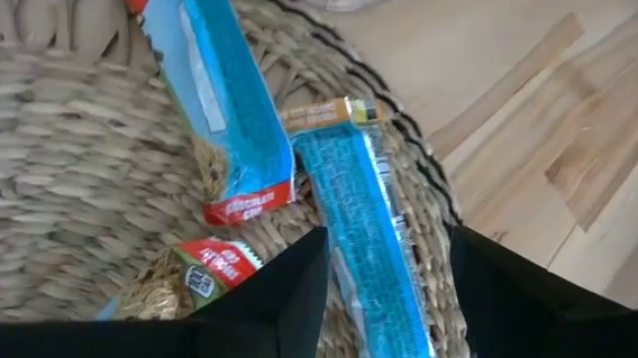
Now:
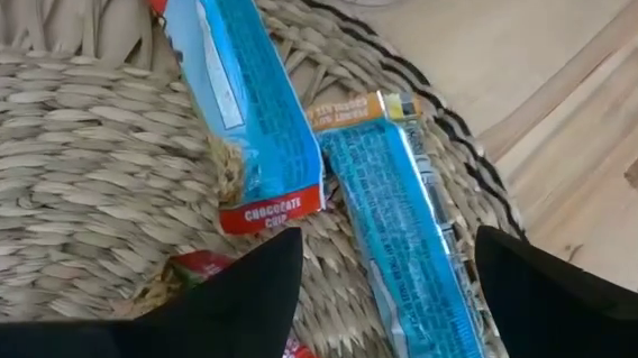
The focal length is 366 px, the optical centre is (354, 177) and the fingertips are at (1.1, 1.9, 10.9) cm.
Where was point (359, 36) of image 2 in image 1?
[328, 42]
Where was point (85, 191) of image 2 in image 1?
[68, 183]
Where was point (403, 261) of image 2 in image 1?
[363, 248]
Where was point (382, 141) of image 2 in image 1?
[348, 144]
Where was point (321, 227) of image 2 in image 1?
[291, 216]
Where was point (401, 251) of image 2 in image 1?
[362, 240]
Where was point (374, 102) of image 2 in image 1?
[342, 107]
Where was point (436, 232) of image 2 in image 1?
[391, 224]
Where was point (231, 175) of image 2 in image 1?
[217, 175]
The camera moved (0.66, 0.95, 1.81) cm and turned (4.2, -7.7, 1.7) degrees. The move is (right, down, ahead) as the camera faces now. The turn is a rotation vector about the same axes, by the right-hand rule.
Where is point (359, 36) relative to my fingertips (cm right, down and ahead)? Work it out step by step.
Match in image 1: (328, 42)
Lens distortion: small
Corrected for the turn = (328, 42) rotated by (-4.2, 7.7, -1.7) degrees = (374, 72)
Parallax in y = 72 - 36 = 36 px
Pixels from centre = 72 - 177 = -105 px
Depth = (focal length · move down - pixels from centre · move ahead) / parallax = (366 · 0.95 - (-105) · 1.81) / 36 = (347.7 - (-190.05)) / 36 = 537.75 / 36 = 14.9 cm
Right of the camera = (x - centre x) · depth / focal length = (359 - 354) · 14.9 / 366 = 0.2 cm
Down from the camera = (y - centre y) · depth / focal length = (36 - 177) · 14.9 / 366 = -5.7 cm
Offset = (right, down, depth) - fingertips = (0.2, -5.7, 14.9) - (1.1, 1.9, 10.9) = (-0.9, -7.6, 4.0) cm
Would the fingertips close on that exact spot? no
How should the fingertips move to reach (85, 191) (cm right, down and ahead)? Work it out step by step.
Match in image 1: (68, 183)
Lens distortion: small
Corrected for the turn = (68, 183) rotated by (-4.2, 7.7, -1.7) degrees = (140, 215)
Parallax in x = 140 - 85 = 55 px
Pixels from centre = 140 - 354 = -214 px
Depth = (focal length · move right - pixels from centre · move ahead) / parallax = (366 · 0.66 - (-214) · 1.81) / 55 = (241.56 - (-387.34)) / 55 = 628.9 / 55 = 11.4 cm
Right of the camera = (x - centre x) · depth / focal length = (85 - 354) · 11.4 / 366 = -8.4 cm
Down from the camera = (y - centre y) · depth / focal length = (191 - 177) · 11.4 / 366 = 0.4 cm
Offset = (right, down, depth) - fingertips = (-8.4, 0.4, 11.4) - (1.1, 1.9, 10.9) = (-9.5, -1.5, 0.5) cm
Would the fingertips close on that exact spot? no
